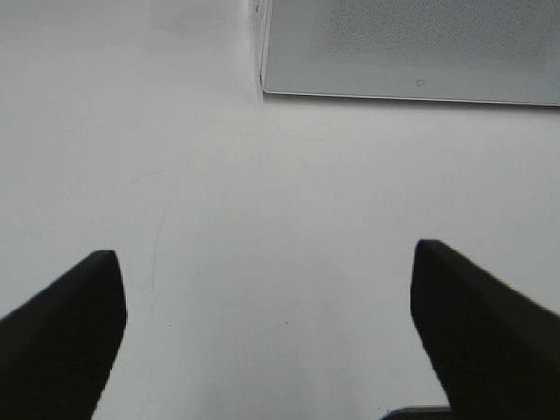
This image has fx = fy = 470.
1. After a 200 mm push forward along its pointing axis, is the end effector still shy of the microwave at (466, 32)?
Yes
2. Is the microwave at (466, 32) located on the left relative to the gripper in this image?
No
